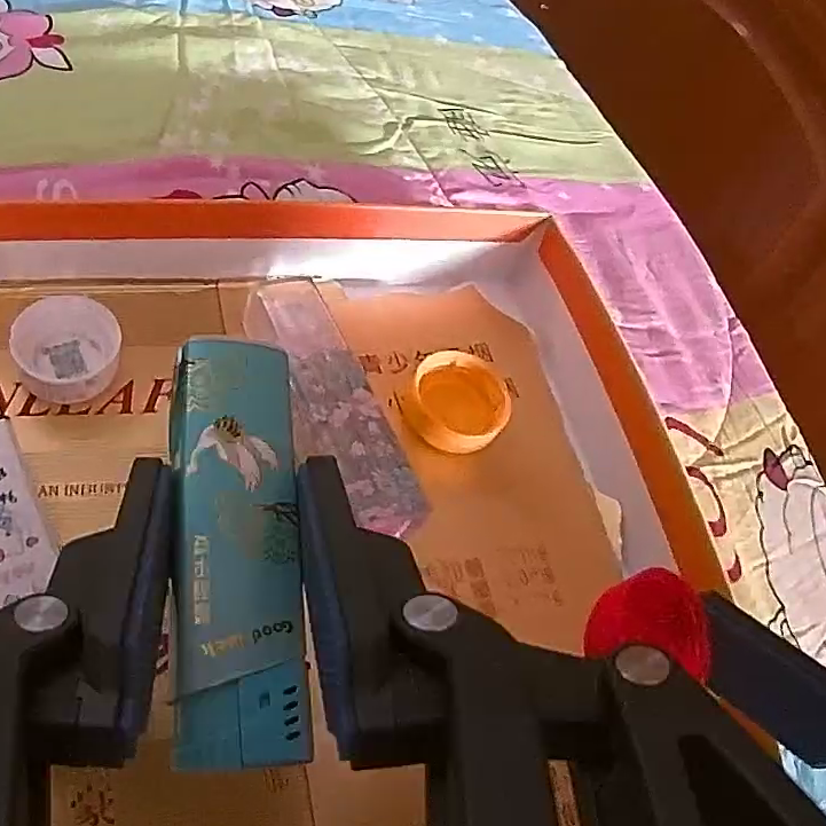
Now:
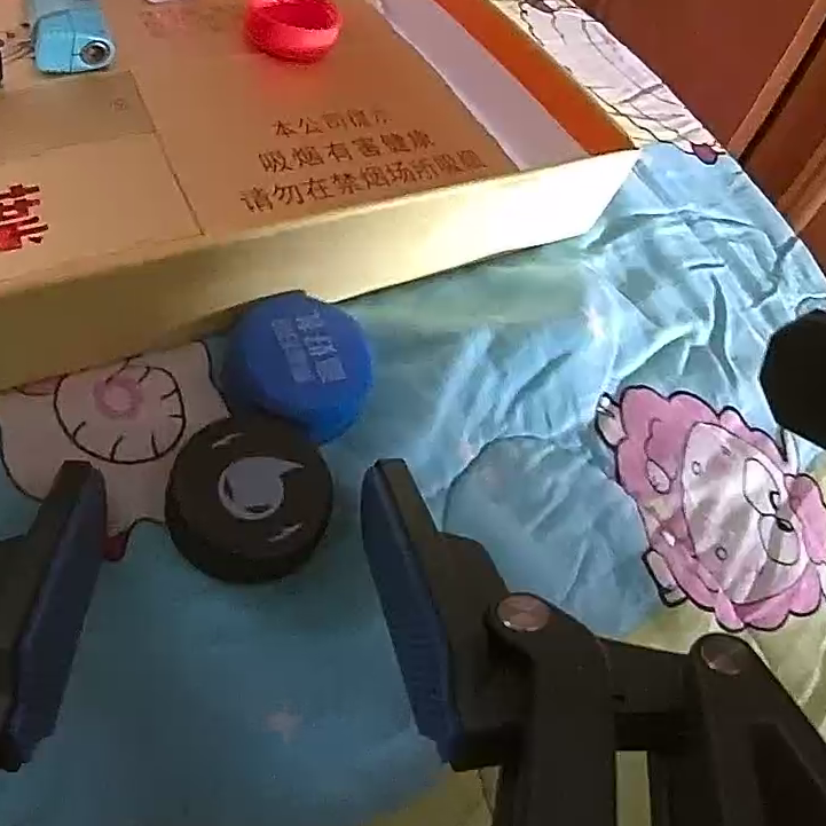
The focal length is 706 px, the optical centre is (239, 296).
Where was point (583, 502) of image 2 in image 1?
out of view
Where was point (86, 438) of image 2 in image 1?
out of view
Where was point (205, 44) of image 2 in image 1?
hidden
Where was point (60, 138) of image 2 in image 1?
[198, 822]
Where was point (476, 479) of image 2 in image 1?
out of view
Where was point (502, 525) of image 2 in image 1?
out of view
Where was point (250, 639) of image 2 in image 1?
out of view
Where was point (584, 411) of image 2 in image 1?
out of view
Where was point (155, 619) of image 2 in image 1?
out of view
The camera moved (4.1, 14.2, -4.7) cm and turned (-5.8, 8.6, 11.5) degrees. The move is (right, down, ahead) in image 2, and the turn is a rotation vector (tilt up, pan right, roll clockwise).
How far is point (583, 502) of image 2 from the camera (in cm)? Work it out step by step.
In image 1: out of view, so can't triangulate
Depth by eye ≈ 13.5 cm
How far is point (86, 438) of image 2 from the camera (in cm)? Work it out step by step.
In image 1: out of view, so can't triangulate
Depth by eye ≈ 13.0 cm
